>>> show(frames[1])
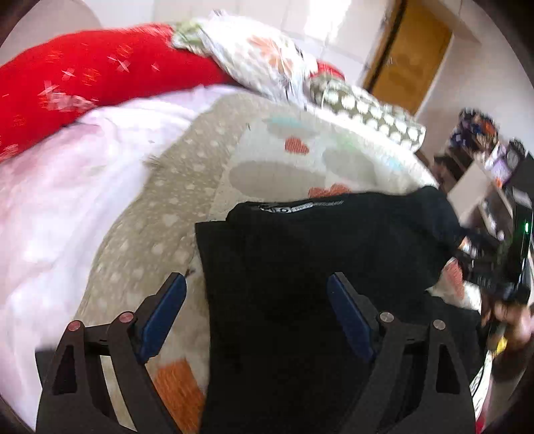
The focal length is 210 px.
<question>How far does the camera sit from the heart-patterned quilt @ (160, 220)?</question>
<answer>roughly 20.2 centimetres</answer>
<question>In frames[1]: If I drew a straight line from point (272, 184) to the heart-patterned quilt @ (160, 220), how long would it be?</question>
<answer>roughly 14.9 centimetres</answer>
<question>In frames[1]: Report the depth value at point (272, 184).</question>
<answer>roughly 27.2 centimetres</answer>
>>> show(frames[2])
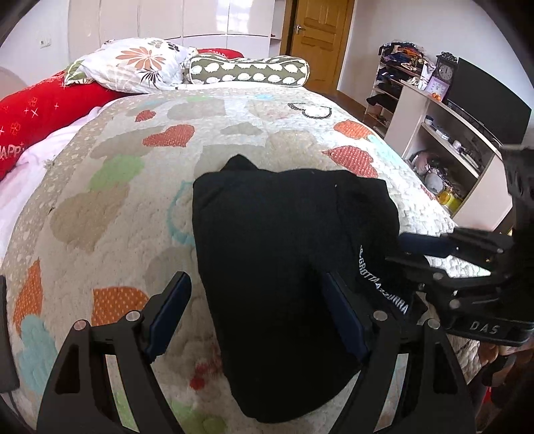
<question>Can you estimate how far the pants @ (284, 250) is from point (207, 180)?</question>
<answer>roughly 10.0 centimetres</answer>
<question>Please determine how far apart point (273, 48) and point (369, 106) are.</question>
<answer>roughly 138.1 centimetres</answer>
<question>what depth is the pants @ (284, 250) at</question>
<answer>roughly 12.9 centimetres</answer>
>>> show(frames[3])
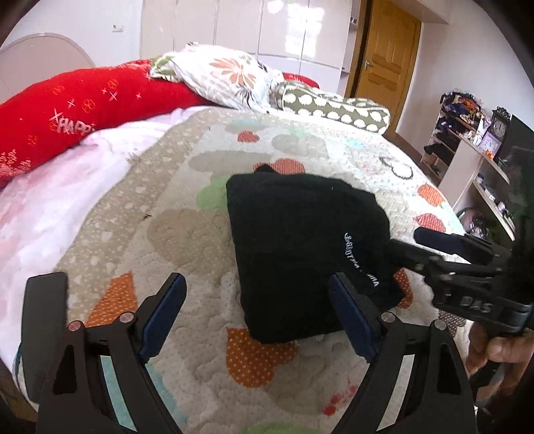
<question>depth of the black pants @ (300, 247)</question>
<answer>roughly 16.3 centimetres</answer>
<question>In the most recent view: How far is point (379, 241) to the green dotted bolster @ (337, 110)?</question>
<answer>roughly 55.1 centimetres</answer>
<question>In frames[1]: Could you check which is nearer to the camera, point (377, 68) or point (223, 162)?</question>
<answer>point (223, 162)</answer>
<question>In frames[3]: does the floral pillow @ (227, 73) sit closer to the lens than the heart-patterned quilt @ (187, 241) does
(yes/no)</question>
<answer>no</answer>
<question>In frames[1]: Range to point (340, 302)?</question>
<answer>roughly 9.1 centimetres</answer>
